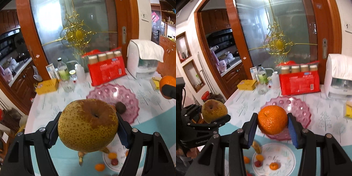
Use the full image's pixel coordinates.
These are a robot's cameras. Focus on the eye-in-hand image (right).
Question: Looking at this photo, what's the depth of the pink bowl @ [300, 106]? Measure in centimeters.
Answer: 42.4 cm

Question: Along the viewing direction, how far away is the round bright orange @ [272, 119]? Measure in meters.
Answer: 0.098 m

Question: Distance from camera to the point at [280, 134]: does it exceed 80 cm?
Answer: no

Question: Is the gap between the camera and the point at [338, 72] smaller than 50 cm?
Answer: yes

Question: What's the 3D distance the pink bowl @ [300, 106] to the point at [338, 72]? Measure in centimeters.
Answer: 29.7 cm

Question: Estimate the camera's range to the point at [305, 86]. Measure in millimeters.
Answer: 509 mm

